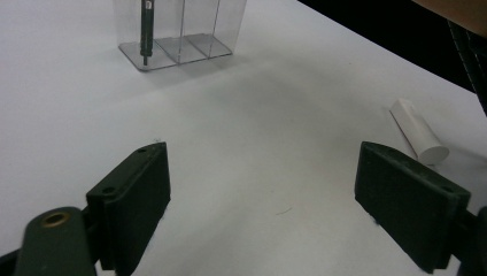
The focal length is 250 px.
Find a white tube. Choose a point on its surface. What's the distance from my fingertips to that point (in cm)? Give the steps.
Where the fingertips would meet: pixel (264, 154), depth: about 11.4 cm
White tube: pixel (432, 152), depth: about 24.9 cm
Forward = object depth - fingertip depth = 24.9 - 11.4 = 13.5 cm
Right of the fingertips: about 18.1 cm
Down from the fingertips: about 0.7 cm
Straight-line distance = sqrt(forward^2 + right^2 + down^2) = sqrt(13.5^2 + 18.1^2 + 0.7^2) = 22.6 cm
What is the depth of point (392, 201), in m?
0.082
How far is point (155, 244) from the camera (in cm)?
14.4
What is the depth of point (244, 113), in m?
0.247
